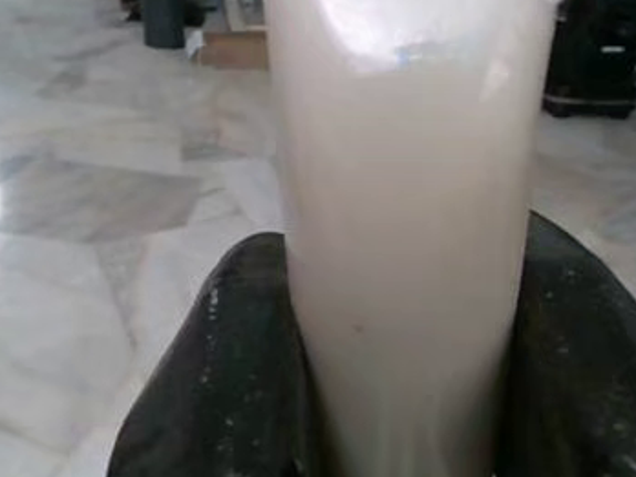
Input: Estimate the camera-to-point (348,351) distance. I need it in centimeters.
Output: 6.4 centimeters
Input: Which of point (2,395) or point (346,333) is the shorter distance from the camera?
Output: point (346,333)
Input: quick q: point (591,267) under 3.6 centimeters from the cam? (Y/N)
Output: N
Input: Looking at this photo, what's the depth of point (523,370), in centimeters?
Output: 6.2 centimeters
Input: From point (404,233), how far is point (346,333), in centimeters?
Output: 1.0 centimeters
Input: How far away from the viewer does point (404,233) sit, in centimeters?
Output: 6.0 centimeters
